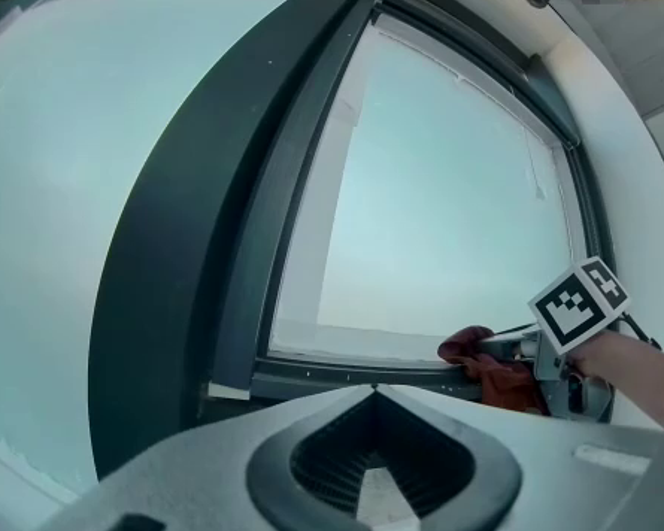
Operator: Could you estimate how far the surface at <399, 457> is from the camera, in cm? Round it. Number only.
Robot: 8
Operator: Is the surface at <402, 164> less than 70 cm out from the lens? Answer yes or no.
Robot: Yes
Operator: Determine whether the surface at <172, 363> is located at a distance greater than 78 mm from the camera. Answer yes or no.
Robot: Yes
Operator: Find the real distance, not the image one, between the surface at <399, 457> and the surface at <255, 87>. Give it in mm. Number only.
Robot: 287
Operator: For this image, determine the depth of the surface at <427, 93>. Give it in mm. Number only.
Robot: 408
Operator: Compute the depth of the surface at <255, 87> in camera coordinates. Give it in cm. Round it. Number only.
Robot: 18
